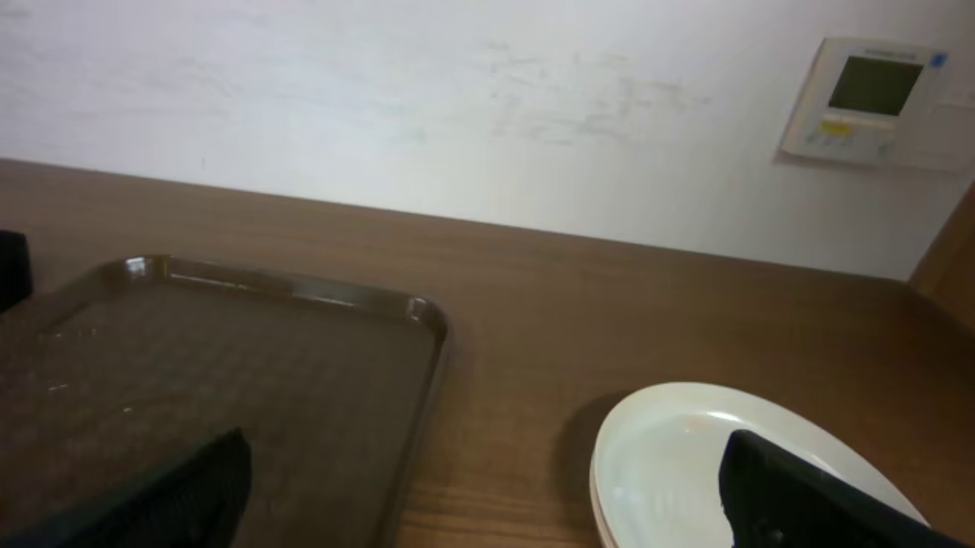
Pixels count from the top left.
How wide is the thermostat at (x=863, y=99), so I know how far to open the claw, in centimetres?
14.1
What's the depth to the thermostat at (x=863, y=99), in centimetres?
53.0
